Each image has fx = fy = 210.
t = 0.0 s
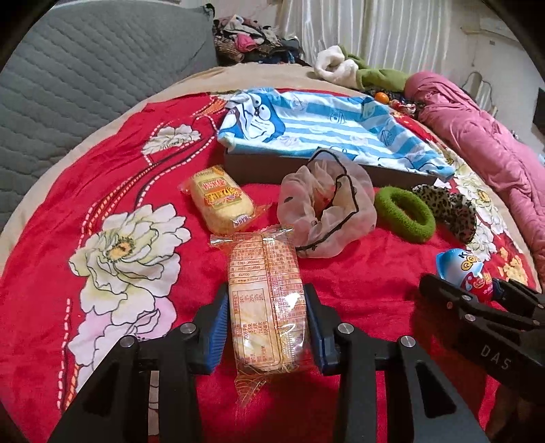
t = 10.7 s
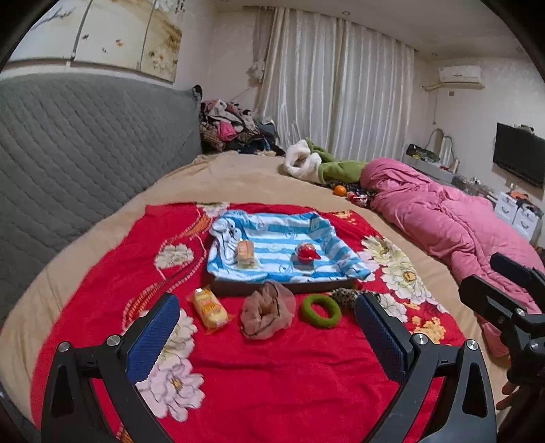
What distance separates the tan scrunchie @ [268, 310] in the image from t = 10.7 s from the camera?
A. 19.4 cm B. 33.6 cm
B. 33.6 cm

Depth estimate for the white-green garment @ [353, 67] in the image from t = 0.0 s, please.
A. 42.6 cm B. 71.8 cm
B. 71.8 cm

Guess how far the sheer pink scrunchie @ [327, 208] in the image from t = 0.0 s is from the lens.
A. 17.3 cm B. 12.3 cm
A. 17.3 cm

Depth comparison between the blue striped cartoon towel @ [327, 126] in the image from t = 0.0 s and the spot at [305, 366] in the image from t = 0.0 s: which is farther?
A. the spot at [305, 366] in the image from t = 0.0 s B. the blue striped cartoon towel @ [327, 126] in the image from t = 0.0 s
B. the blue striped cartoon towel @ [327, 126] in the image from t = 0.0 s

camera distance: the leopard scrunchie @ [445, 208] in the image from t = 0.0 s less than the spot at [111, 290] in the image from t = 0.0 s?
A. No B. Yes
A. No

